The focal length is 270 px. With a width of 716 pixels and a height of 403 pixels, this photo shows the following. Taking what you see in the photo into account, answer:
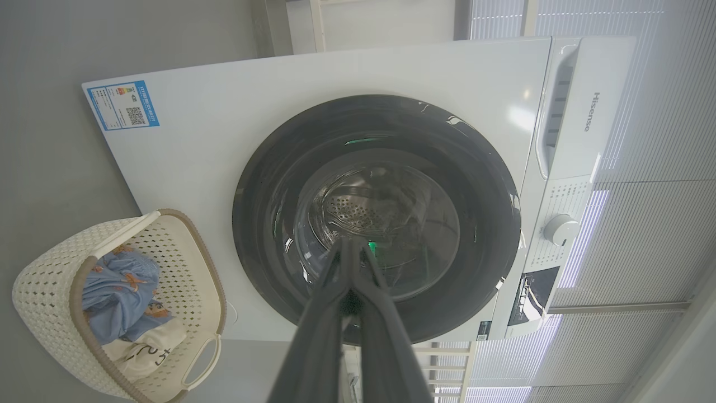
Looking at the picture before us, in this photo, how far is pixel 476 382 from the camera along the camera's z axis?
7.600ft

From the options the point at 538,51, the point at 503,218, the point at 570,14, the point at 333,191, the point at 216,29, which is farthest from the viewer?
the point at 570,14

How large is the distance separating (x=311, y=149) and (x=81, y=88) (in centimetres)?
40.2

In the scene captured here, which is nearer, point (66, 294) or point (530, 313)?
point (66, 294)

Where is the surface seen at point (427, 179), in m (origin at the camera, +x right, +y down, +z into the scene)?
(0.110, -0.060, 0.452)

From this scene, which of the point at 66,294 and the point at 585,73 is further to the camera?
the point at 585,73

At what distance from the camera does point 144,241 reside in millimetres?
497

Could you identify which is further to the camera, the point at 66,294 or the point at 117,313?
the point at 117,313

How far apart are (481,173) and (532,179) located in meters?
0.103

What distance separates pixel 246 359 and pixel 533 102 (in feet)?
3.428

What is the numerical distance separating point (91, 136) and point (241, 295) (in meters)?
0.399

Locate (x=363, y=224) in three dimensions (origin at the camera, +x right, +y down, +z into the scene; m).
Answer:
(0.007, 0.016, 0.546)

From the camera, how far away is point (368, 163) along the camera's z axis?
0.455 meters

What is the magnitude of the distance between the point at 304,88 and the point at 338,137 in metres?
0.084

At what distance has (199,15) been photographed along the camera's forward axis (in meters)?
0.723

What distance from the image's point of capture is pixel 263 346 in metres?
1.021

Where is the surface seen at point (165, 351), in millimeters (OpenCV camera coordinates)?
(-321, 223, 440)

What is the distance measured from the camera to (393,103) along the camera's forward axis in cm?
36.6

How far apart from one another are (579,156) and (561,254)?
19.6 cm

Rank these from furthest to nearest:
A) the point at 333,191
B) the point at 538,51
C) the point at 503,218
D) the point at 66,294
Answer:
the point at 333,191, the point at 503,218, the point at 538,51, the point at 66,294

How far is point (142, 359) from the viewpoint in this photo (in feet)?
1.383

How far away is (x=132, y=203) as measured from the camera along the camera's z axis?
20.33 inches

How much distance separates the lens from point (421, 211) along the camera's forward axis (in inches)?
19.71
